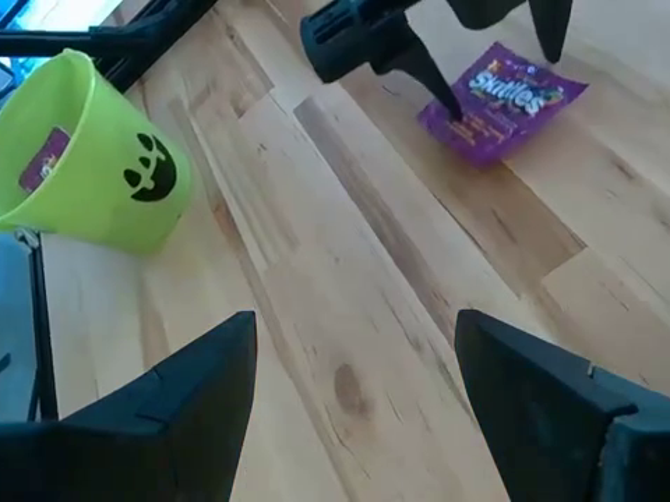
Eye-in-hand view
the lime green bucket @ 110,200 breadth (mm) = 118
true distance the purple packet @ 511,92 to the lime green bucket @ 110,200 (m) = 0.29
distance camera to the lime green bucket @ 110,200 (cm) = 34
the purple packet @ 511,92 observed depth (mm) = 275
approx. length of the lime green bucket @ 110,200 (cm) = 17
